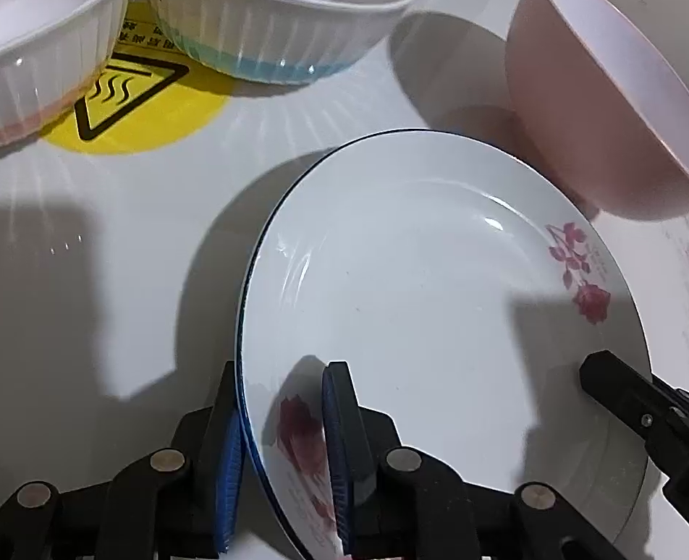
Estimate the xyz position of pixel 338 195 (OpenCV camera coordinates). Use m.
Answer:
(-0.002, -0.027, 0.141)

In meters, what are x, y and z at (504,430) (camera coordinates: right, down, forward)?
(0.061, 0.056, 0.153)

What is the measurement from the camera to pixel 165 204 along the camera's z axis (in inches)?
5.96

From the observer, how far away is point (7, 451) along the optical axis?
9.6 centimetres

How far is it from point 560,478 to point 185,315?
15.8 cm

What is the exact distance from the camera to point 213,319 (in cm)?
14.4

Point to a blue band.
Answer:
[266,66]

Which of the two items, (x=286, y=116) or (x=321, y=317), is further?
(x=286, y=116)

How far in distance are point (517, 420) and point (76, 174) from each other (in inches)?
7.51

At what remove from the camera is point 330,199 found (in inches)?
5.48

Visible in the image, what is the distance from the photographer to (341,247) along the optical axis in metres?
0.143

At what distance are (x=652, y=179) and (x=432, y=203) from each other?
0.325 ft

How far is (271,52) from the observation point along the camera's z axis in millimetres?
137

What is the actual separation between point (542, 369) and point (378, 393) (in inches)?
3.01

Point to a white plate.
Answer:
[437,319]

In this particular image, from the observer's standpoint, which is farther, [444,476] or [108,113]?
[108,113]

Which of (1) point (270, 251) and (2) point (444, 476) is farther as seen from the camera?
(1) point (270, 251)

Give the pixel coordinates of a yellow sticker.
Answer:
(141, 95)

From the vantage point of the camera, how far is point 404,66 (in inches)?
9.29

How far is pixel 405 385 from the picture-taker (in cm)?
14.5
